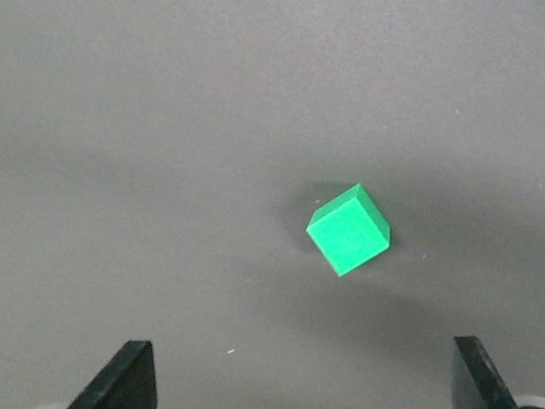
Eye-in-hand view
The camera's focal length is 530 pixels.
**Question:** So is the green cube left of the fingers, or right of them?
**Answer:** right

**Question:** How much does the wrist need to advance for the fingertips to be even with the green cube? (in inches) Digits only.
**Answer:** 5.5

**Question:** Which direction, up or down in its own view, must the hand go to point right at the green cube?
**Answer:** up

